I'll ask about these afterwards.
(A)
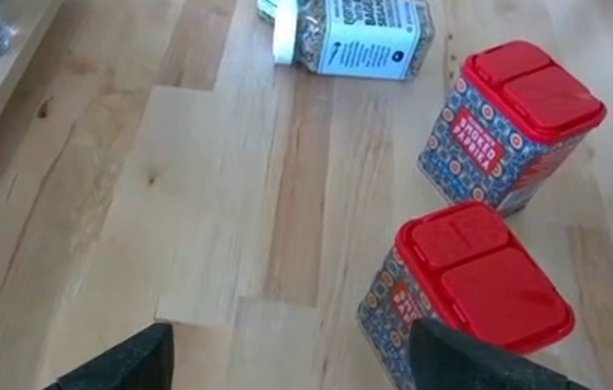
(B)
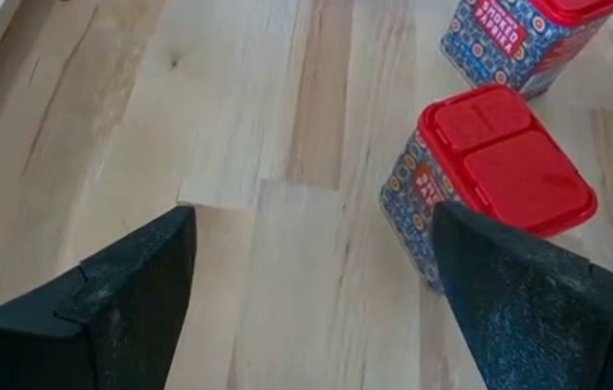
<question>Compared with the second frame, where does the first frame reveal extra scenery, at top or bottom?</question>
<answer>top</answer>
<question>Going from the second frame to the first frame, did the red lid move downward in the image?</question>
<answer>yes</answer>
